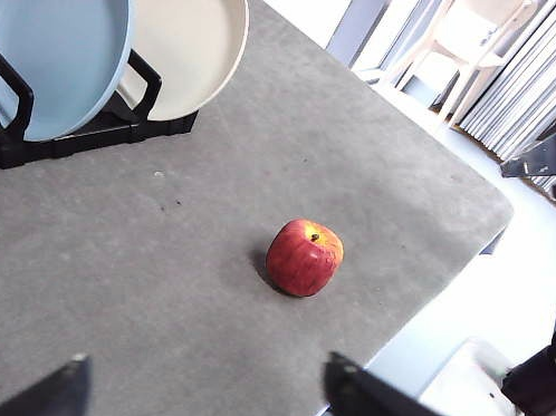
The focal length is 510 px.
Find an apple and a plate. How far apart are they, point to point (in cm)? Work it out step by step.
Apple: at (304, 257), depth ~ 47.2 cm
Plate: at (68, 47), depth ~ 49.8 cm
Difference in the image plane ~ 30.5 cm
Depth difference = 49.8 - 47.2 = 2.6 cm
Total distance = sqrt(difference in the image plane**2 + depth difference**2) = sqrt(30.5**2 + 2.6**2) = 30.6 cm
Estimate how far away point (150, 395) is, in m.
0.387
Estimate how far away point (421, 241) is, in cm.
68.1
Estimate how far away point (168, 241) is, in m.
0.502
